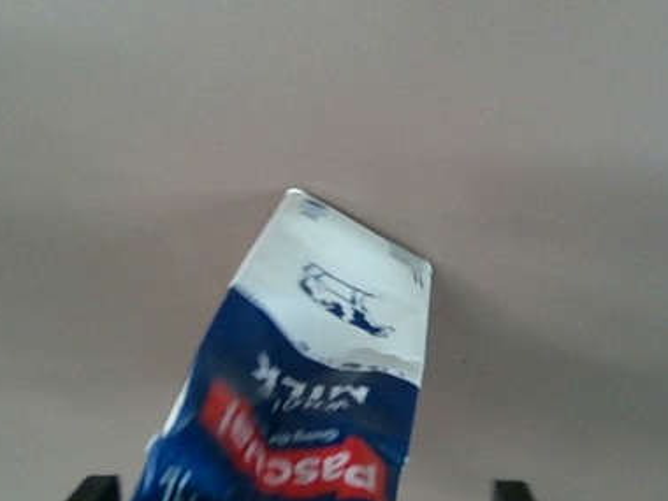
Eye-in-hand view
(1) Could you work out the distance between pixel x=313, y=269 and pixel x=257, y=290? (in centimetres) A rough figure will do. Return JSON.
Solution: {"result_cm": 4}
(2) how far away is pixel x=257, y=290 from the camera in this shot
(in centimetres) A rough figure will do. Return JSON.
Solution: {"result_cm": 21}
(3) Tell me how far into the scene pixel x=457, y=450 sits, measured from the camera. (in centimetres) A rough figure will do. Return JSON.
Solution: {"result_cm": 34}
